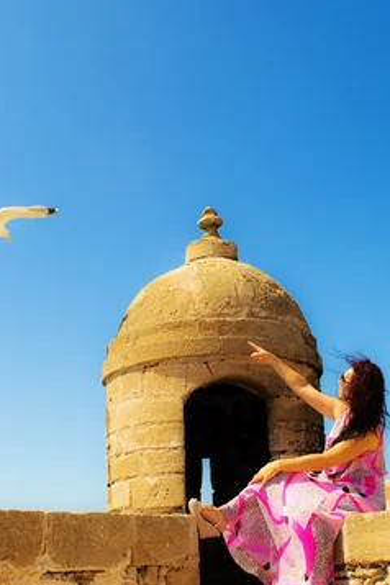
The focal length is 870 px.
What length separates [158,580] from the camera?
15.6 feet

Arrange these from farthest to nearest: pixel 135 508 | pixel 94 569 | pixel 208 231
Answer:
pixel 208 231
pixel 135 508
pixel 94 569

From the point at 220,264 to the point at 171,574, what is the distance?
10.7ft

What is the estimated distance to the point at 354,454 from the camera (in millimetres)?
5175

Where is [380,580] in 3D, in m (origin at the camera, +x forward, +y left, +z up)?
(4.80, -1.03, -1.59)

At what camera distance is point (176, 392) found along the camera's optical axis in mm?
6831

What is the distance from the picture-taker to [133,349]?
711 cm

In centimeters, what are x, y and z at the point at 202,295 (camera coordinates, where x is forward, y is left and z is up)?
(710, -6, -3)

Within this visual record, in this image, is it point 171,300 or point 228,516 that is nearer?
point 228,516

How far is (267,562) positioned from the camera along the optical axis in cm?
519

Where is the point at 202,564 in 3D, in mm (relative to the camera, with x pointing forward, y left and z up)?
(8345, -72, -2599)

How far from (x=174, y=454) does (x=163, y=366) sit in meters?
0.71

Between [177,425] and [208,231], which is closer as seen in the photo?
[177,425]

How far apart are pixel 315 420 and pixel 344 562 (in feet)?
6.93

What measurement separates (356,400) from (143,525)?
4.86ft

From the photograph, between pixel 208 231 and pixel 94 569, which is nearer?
pixel 94 569

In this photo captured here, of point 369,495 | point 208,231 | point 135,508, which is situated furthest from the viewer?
point 208,231

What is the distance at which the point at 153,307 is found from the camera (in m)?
7.24

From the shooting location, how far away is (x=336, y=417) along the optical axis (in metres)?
5.69

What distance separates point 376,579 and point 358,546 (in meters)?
0.20

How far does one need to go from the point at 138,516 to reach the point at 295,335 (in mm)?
2899

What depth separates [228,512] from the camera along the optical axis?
16.9 feet

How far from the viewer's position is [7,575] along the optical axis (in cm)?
414
